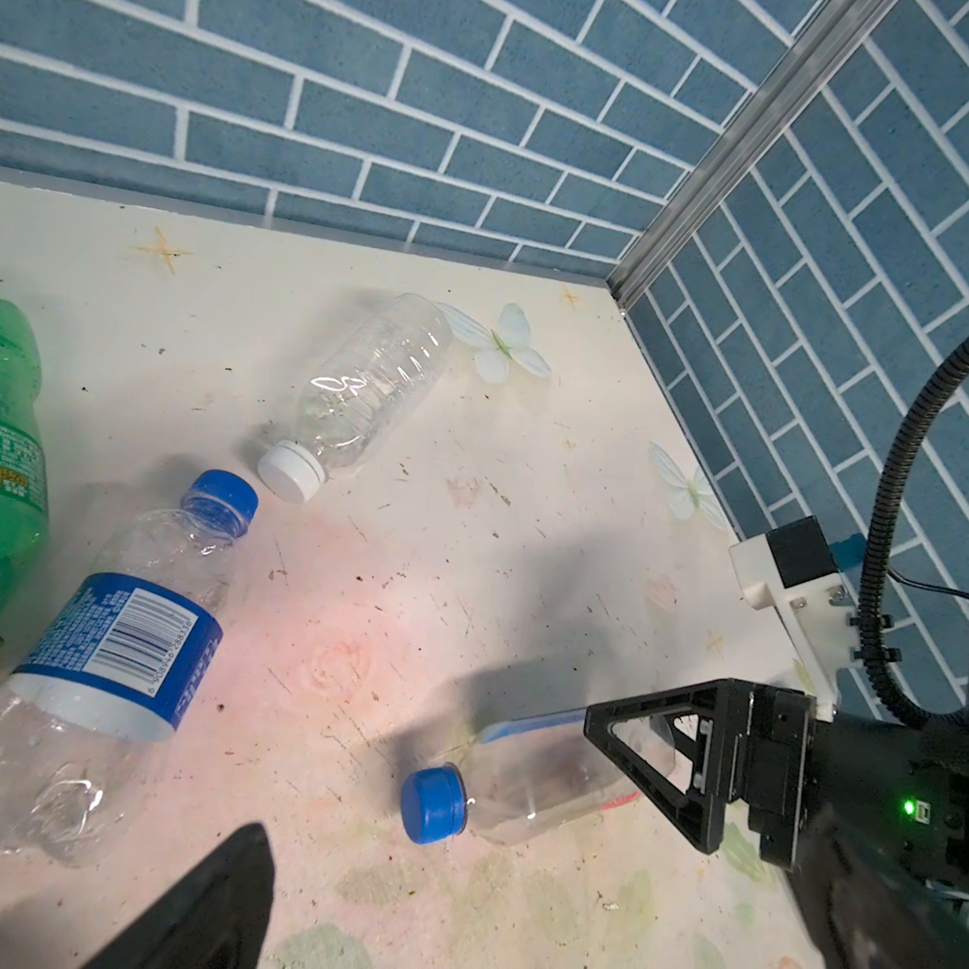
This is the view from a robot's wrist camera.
Is it a mistake to try to cover the white bottle near [52, 748] with a cloth cut exactly to the outline of the blue cap near [435, 789]? Answer: Yes.
In a horizontally flipped copy of this photo, is the blue cap near [435, 789] to the right or left of the white bottle near [52, 748]? Answer: Left.
From a fixed spot the same distance from both, which of the blue cap near [435, 789] or the white bottle near [52, 748] would need less zoom to fill the frame? Answer: The white bottle.
Is pulling the blue cap near [435, 789] to the left in the photo a way to move it away from the white bottle near [52, 748]? Answer: No.
